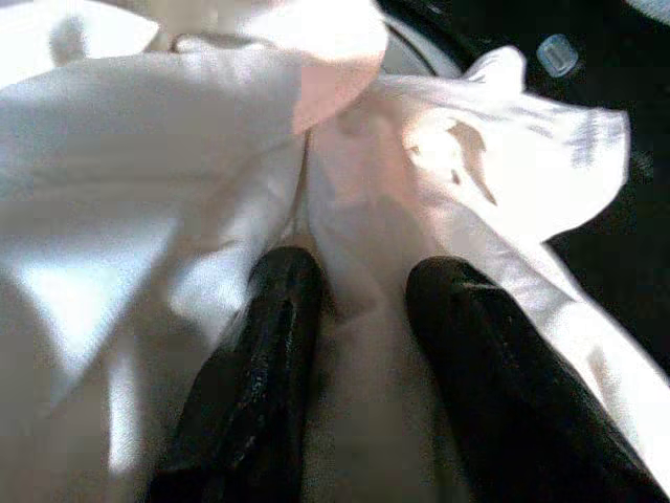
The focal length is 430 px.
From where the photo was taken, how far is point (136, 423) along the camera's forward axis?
6.7 centimetres

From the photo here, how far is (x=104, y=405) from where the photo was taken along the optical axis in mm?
67

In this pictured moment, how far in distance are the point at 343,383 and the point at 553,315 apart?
5.6 cm

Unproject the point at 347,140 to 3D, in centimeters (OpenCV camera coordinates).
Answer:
(0.4, -3.1, 12.7)

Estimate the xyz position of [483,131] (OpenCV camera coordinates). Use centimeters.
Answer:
(5.5, -4.2, 15.5)

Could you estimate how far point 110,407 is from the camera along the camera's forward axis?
0.067 m

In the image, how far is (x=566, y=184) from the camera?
16.5cm

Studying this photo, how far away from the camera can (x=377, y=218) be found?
11.1 centimetres

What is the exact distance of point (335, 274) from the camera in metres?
0.099

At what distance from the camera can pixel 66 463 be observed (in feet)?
0.205

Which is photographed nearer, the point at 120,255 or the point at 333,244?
the point at 120,255

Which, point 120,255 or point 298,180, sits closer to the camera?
point 120,255

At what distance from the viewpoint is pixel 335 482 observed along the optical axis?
0.226ft

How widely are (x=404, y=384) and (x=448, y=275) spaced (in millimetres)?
23

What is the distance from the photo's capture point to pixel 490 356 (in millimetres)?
64

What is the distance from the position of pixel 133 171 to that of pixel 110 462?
0.053 m

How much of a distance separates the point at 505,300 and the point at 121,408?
2.60 inches

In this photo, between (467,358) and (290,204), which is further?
(290,204)

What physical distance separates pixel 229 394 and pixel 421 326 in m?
0.043

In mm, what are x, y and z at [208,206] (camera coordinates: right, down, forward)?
(-29, -9, 97)

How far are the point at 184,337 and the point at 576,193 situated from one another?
0.513 ft
